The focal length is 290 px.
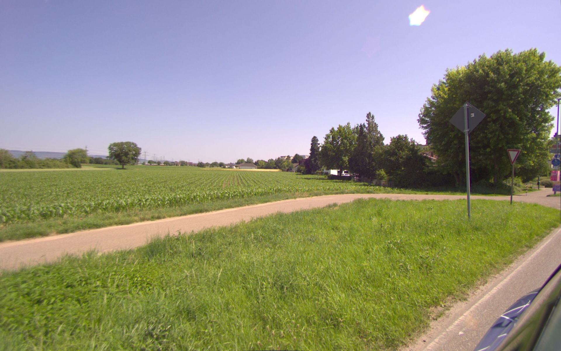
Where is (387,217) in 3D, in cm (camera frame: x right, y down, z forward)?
(380, 150, 997)

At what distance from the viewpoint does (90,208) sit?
11.0 metres

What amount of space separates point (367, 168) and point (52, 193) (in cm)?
4731

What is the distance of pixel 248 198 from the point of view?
16.1m

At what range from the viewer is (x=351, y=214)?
1015 centimetres

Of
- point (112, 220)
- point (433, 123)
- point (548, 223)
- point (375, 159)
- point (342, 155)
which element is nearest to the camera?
point (548, 223)

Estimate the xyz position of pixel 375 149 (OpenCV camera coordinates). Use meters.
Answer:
(16.16, -3.53, 47.30)

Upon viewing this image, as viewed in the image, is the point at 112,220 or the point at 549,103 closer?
the point at 112,220

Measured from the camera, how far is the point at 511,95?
88.4 ft

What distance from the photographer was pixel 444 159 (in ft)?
114

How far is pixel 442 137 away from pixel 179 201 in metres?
31.7

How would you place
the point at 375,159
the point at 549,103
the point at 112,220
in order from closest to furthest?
1. the point at 112,220
2. the point at 549,103
3. the point at 375,159

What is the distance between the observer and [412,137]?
43.3m

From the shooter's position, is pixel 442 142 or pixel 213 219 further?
pixel 442 142

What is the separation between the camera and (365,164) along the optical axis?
5959 centimetres

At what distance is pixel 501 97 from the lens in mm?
27935

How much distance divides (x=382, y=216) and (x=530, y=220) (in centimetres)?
393

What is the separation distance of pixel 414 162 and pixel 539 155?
12644mm

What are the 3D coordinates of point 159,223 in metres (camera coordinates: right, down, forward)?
(-4.05, 1.71, 10.01)

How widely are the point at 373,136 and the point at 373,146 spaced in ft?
7.47

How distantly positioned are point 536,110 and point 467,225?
109 ft

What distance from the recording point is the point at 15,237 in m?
7.67
